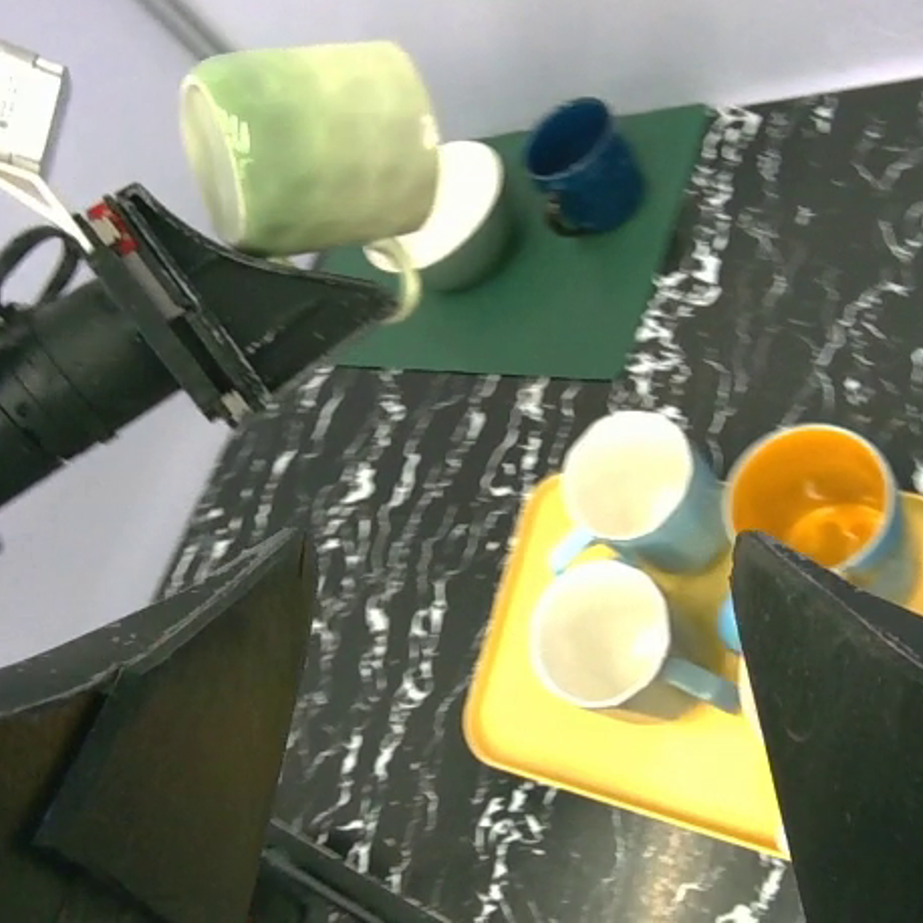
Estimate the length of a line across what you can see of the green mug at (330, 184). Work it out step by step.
Actual span ≈ 10.1 cm
Edge pixels: (203, 193), (436, 178)
Span in the image = √((436 − 203)² + (193 − 178)²) = 233 px
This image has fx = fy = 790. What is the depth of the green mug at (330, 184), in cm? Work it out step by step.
Depth = focal length × actual span ÷ span in the image = 790 × 10.1 ÷ 233 = 34.2 cm
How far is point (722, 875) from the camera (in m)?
0.452
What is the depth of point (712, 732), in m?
0.485
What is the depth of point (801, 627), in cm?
11.2
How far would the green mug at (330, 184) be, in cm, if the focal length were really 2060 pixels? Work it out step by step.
Depth = focal length × actual span ÷ span in the image = 2060 × 10.1 ÷ 233 = 89.3 cm
